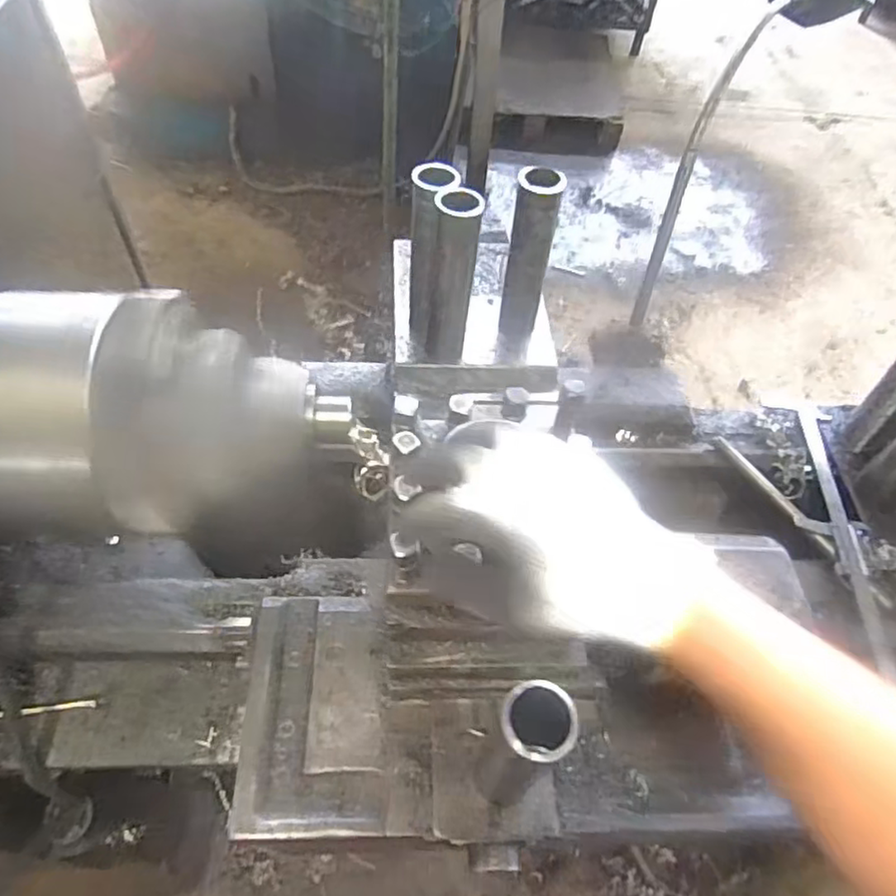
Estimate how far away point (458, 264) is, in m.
0.655
